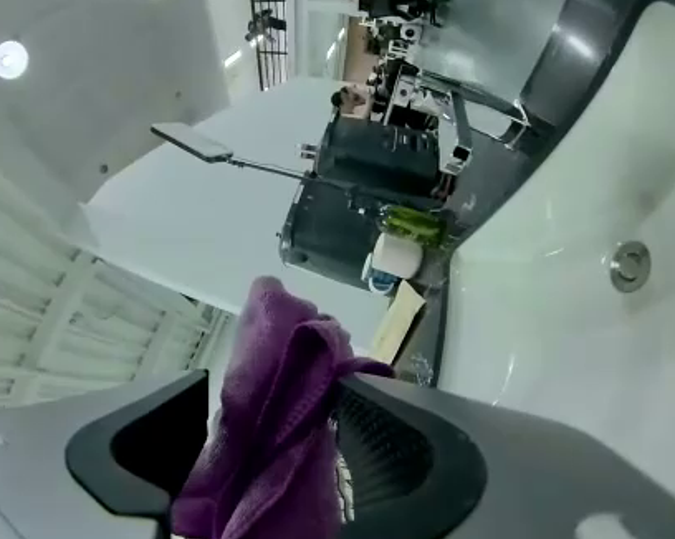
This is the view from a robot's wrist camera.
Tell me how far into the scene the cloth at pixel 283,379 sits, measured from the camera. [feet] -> around 0.3 ft
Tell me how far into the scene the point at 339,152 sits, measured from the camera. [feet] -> around 5.8 ft
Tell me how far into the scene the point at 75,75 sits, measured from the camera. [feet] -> around 6.3 ft
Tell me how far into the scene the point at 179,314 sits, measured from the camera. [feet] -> around 9.0 ft
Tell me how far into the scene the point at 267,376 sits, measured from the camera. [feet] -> around 0.3 ft
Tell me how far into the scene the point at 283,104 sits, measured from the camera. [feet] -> around 9.6 ft
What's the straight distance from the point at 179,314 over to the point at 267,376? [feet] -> around 10.9 ft
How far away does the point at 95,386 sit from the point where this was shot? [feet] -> around 5.5 ft
